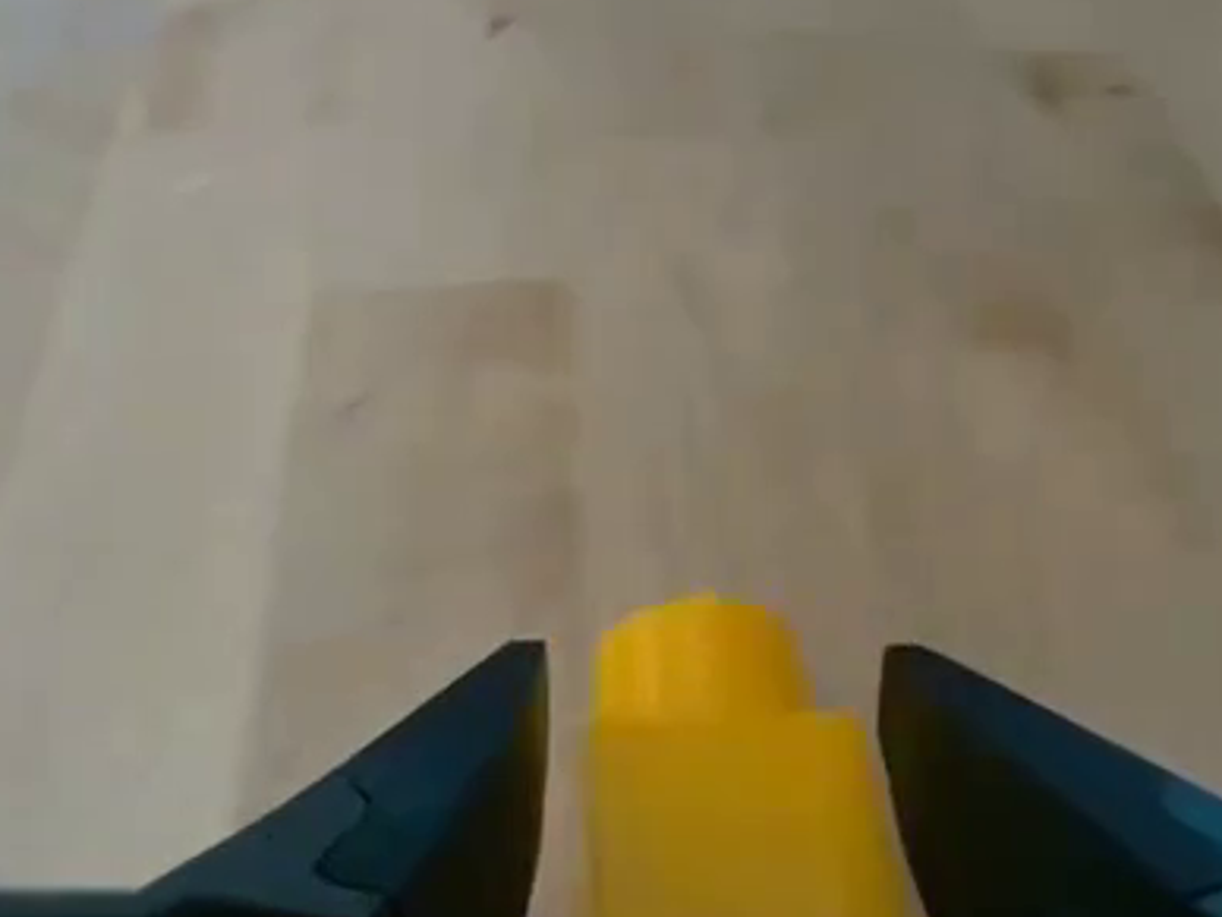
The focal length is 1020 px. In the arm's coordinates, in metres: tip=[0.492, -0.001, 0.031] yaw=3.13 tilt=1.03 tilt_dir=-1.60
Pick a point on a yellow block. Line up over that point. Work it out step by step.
Yellow block: at (729, 865)
Going straight down, the gripper lands at: (713, 723)
Offset right in the image ≈ 0.000 m
Offset up in the image ≈ -0.015 m
Image right, in the arm's axes = (cos(yaw), sin(yaw)) = (cos(3.13), sin(3.13)) = (-1.000, 0.012)
Image up, in the arm's axes = (-sin(yaw), cos(yaw)) = (-0.012, -1.000)
Move = offset right × image right + offset up × image up = 0.000 × (-1.000, 0.012) + (-0.015) × (-0.012, -1.000) = (0.000, 0.015) m
New position = tip + move = (0.492, -0.001) + (0.000, 0.015) = (0.492, 0.014) m
Distance to move = √(0.000² + 0.015²) = 0.015 m
Lined up already (within 0.02 m)? 0.015 < 0.02, so yes
